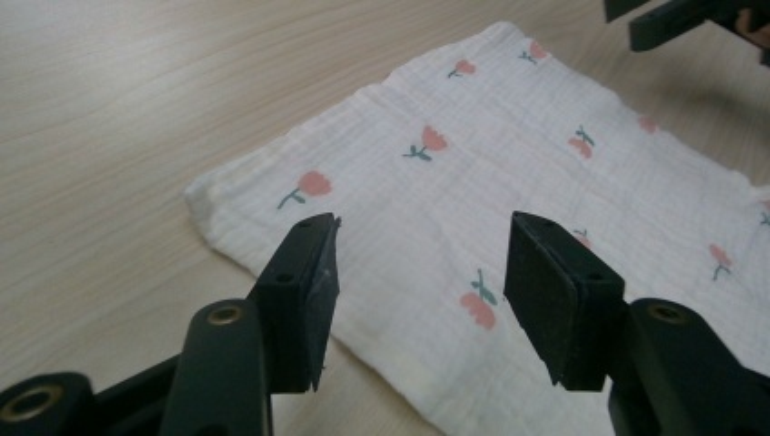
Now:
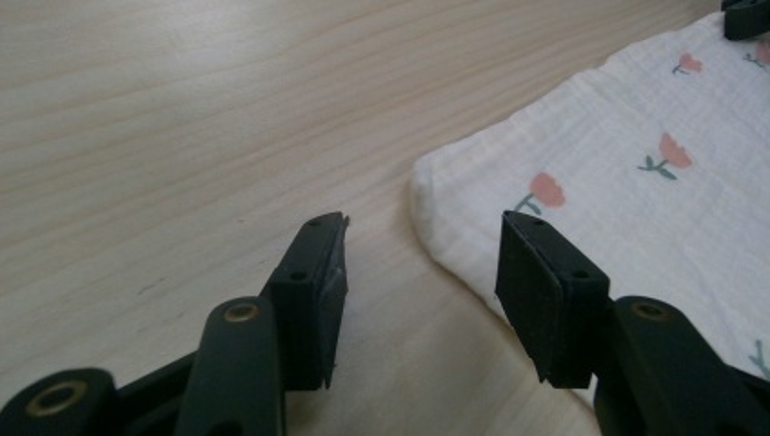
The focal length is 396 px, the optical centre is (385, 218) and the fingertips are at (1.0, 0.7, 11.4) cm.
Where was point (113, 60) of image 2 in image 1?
out of view
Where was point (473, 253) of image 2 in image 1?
[240, 238]
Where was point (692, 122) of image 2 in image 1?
[458, 114]
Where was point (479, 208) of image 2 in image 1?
[253, 205]
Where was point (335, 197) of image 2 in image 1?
[136, 213]
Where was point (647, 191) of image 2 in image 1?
[406, 172]
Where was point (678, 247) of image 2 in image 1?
[424, 211]
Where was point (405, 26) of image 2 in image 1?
[208, 73]
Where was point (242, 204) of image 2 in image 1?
[55, 229]
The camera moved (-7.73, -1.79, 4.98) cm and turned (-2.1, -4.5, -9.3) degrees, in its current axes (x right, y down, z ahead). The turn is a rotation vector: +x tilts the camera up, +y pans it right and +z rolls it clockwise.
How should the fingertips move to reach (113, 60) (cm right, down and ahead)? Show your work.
Same point in image 1: out of view, so can't triangulate
Estimated depth ≈ 13.2 cm
Right of the camera = (x - centre x) * depth / focal length = (113 - 385) * 13.2 / 396 = -9.1 cm
Down from the camera = (y - centre y) * depth / focal length = (60 - 218) * 13.2 / 396 = -5.3 cm
From the fingertips = (right, down, depth) - fingertips = (-9.1, -5.3, 13.2) - (1.0, 0.7, 11.4) = (-10.1, -6.0, 1.8) cm
Would the fingertips close on that exact spot? no
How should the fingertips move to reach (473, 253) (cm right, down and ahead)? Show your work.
Same point in image 1: (240, 238)
Lens distortion: small
Without the rotation = (240, 238) rotated by (2.1, 4.5, 9.3) degrees = (274, 203)
Parallax in x = 274 - 473 = -199 px
Pixels from centre = 274 - 385 = -111 px
Depth = (focal length * move right - pixels from centre * move ahead) / parallax = (396 * (-7.73) - (-111) * 4.98) / (-199) = (-3061.08 - (-552.78)) / (-199) = -2508.3 / (-199) = 12.6 cm
Right of the camera = (x - centre x) * depth / focal length = (473 - 385) * 12.6 / 396 = 2.8 cm
Down from the camera = (y - centre y) * depth / focal length = (253 - 218) * 12.6 / 396 = 1.1 cm
From the fingertips = (right, down, depth) - fingertips = (2.8, 1.1, 12.6) - (1.0, 0.7, 11.4) = (1.8, 0.4, 1.2) cm
Would the fingertips close on that exact spot? maybe
